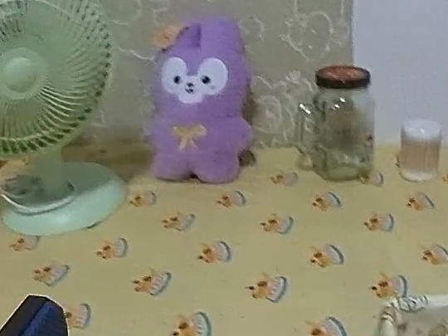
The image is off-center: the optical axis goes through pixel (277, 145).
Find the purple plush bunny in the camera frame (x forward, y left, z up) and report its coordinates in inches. (25.9, 3.9, 2.3)
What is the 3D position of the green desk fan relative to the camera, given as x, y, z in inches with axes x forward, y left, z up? (18.2, 9.8, 2.4)
